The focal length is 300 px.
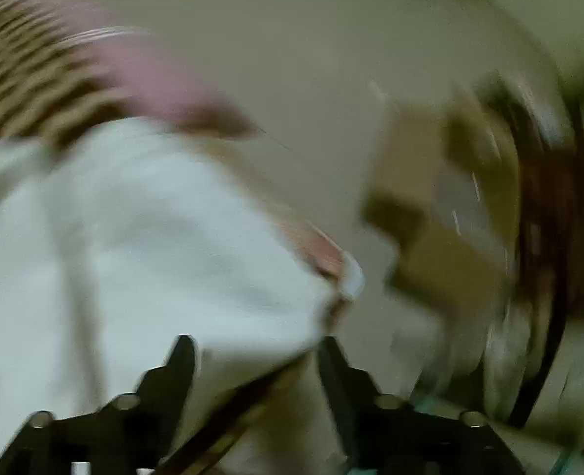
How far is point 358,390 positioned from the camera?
77 mm

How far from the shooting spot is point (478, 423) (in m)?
0.060

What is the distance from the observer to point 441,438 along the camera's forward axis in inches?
2.25

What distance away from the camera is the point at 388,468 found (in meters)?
0.049

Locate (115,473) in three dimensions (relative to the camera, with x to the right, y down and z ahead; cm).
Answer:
(-3.5, 4.8, 3.9)

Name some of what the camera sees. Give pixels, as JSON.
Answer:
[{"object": "pants", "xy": [140, 246]}, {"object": "pink sheet", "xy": [155, 74]}]

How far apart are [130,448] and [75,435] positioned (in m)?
0.017

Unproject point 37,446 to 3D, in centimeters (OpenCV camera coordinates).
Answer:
(-6.0, 4.9, 3.9)

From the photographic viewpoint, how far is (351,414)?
0.069 m

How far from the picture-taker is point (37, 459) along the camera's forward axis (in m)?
0.035

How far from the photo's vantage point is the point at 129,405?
0.061m

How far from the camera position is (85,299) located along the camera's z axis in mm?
148
